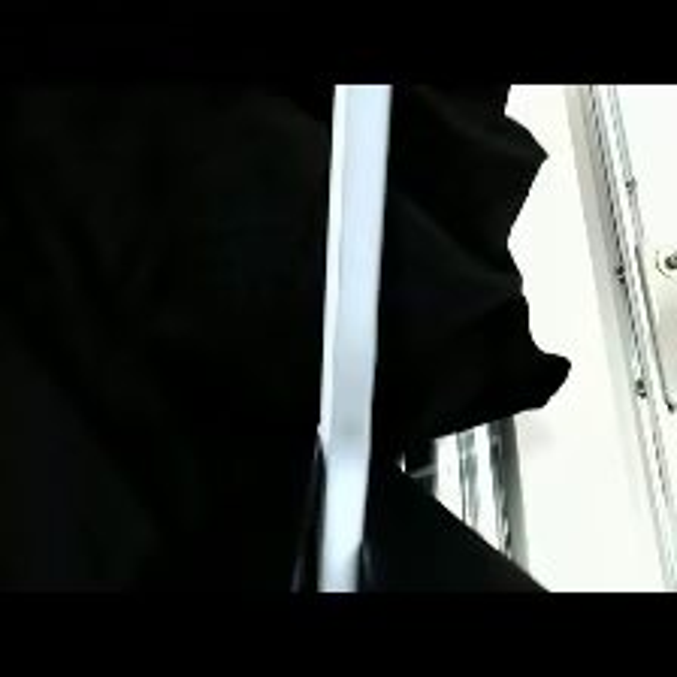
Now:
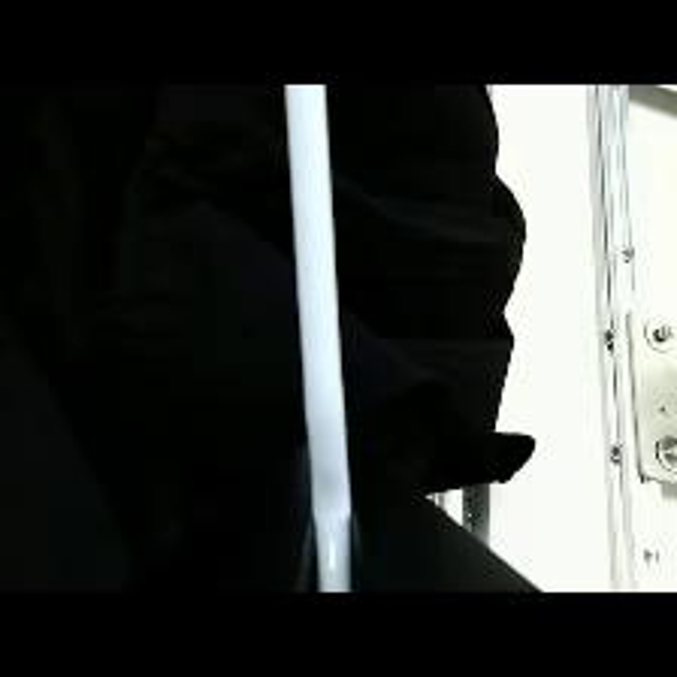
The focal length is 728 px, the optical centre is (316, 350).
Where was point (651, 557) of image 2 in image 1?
out of view
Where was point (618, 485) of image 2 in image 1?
[645, 415]
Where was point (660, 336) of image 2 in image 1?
[672, 264]
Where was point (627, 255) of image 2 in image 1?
[629, 186]
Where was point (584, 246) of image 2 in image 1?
[584, 184]
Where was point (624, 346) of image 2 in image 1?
[636, 277]
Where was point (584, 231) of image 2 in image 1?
[582, 169]
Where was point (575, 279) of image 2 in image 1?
[578, 218]
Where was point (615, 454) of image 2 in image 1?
[640, 388]
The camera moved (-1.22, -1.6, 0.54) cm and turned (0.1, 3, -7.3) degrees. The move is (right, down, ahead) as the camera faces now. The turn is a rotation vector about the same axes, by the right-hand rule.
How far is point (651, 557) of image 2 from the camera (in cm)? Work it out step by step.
Match in image 1: out of view, so can't triangulate
Depth ~ 36.7 cm
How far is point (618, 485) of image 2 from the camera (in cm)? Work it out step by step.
Match in image 1: (645, 415)
Lens distortion: small
With the camera's turn undone = (645, 415) rotated by (-0.1, -3, 7.3) degrees = (590, 453)
Shift in y = 453 - 485 = -32 px
Pixels from centre = 453 - 350 = 103 px
Depth = (focal length * move down - pixels from centre * move ahead) / shift = (728 * (-1.6) - 103 * 0.54) / (-32) = (-1164.8 - 55.62) / (-32) = -1220.42 / (-32) = 38.1 cm
